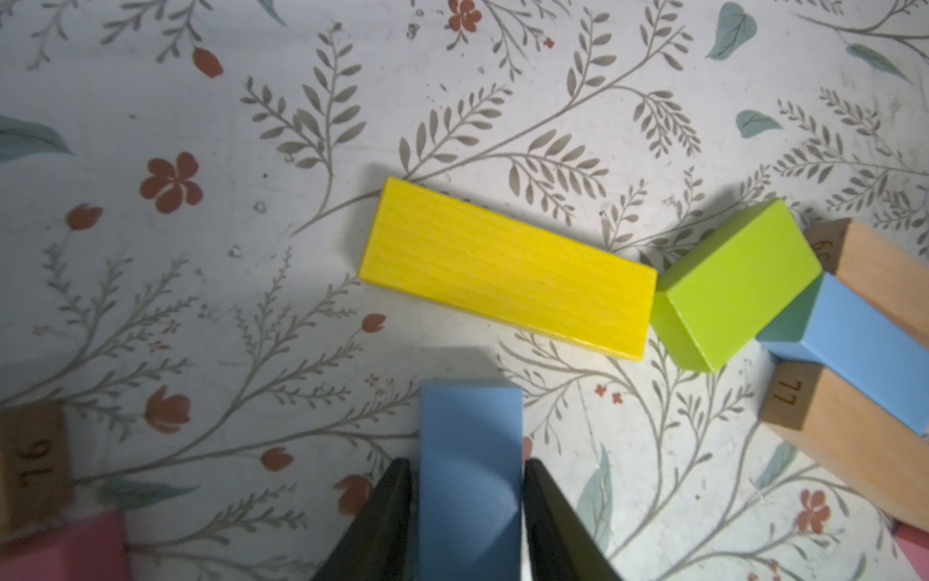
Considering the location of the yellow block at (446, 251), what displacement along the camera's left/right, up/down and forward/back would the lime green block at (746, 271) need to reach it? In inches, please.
Left: 4.0 inches, up: 0.2 inches and back: 0.7 inches.
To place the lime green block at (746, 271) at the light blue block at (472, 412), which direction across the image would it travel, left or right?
Left.
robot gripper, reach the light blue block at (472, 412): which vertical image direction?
Up.
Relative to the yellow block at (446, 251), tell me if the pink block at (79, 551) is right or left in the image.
Left.
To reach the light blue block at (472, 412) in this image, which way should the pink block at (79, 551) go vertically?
Up.
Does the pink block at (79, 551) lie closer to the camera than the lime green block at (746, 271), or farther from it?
Closer.
